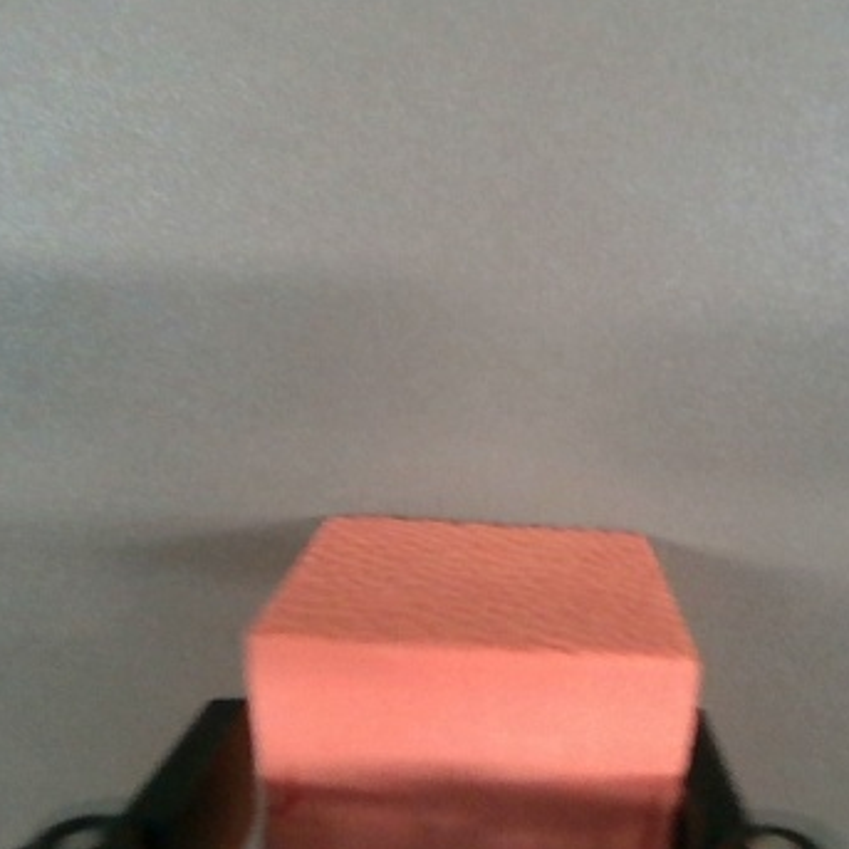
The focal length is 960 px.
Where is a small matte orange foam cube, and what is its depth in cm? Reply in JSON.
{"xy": [476, 691], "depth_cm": 12.7}
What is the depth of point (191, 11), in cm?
16.6
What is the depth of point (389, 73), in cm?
16.7
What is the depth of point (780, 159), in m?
0.168
